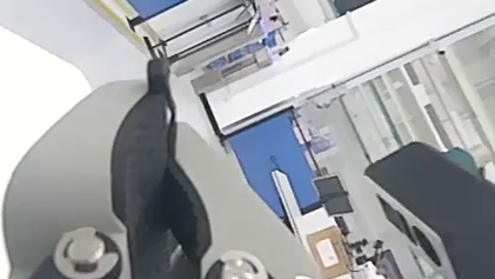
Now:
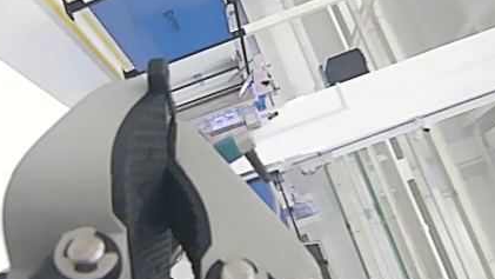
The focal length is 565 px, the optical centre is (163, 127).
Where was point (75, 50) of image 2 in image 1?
[76, 1]
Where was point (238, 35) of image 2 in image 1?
out of view
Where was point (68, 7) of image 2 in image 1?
out of view
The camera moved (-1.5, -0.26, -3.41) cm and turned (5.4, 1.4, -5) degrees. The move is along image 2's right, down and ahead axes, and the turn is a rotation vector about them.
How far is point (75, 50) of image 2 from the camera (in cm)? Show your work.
Same point in image 1: (76, 1)
Lens distortion: small
Corrected for the turn = (76, 1) rotated by (-5.4, -1.4, 5) degrees = (72, 48)
Disparity in x = 72 - 75 = -3 px, too small to triangulate
Depth by eye: about 365.8 cm
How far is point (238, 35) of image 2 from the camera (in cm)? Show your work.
Same point in image 1: out of view, so can't triangulate
Depth by eye: about 451.7 cm
